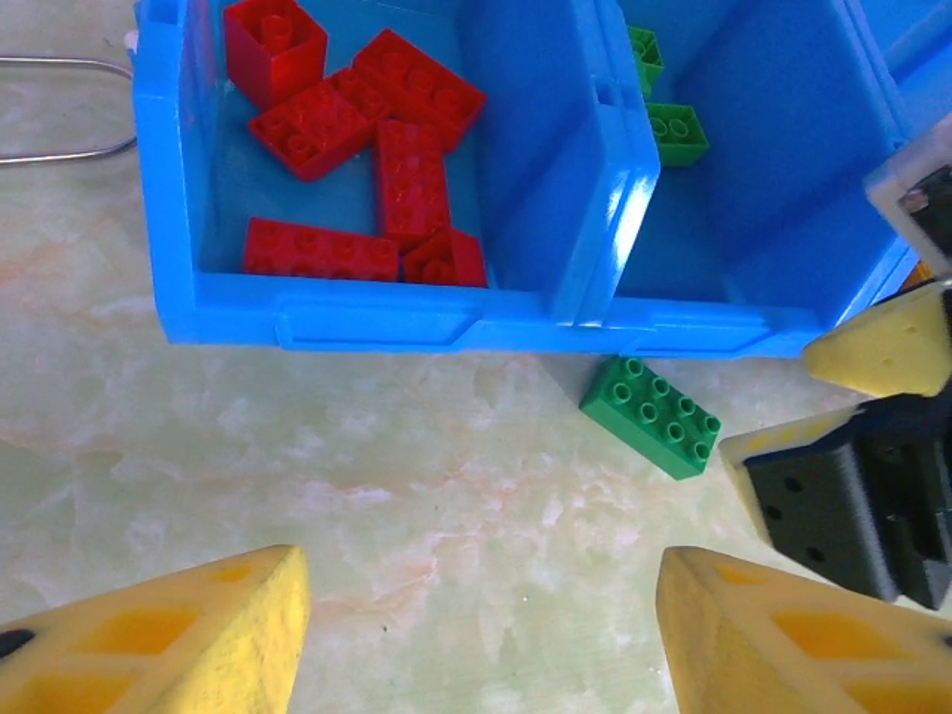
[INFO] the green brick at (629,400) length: 6.6 centimeters
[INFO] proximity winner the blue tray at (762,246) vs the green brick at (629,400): The green brick
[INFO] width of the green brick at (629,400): 3.5 centimeters
